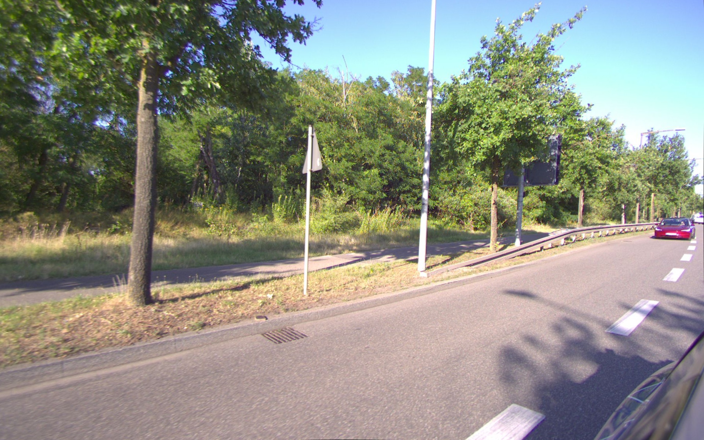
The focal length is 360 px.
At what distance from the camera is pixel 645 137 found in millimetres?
31242

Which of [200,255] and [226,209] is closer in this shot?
[200,255]

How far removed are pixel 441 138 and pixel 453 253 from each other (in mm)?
3723

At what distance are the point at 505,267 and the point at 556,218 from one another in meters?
26.5

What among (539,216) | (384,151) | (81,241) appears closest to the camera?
(81,241)

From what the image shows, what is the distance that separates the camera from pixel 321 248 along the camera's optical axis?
479 inches

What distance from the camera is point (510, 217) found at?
23.7 meters

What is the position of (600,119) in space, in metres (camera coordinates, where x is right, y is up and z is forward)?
(14.12, 5.16, 20.33)

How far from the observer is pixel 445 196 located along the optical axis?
23614 mm

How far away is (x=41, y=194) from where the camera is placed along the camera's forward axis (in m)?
20.0

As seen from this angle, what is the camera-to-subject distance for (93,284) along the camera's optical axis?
645 centimetres

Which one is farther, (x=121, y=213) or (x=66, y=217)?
(x=121, y=213)

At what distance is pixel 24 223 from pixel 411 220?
1842 centimetres

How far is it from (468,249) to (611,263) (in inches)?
170

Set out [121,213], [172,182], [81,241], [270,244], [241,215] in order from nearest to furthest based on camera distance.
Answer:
[81,241]
[270,244]
[121,213]
[241,215]
[172,182]

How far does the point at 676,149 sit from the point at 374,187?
115 ft

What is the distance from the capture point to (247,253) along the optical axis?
10393mm

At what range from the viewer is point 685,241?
67.7 feet

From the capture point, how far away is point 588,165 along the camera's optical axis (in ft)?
65.6

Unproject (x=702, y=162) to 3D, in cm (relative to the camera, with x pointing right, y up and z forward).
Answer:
(3407, 489, 3492)

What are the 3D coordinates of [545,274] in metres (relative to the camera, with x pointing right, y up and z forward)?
(5.13, -1.46, 9.43)

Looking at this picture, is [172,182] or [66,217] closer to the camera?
[66,217]

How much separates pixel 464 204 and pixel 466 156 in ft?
37.3
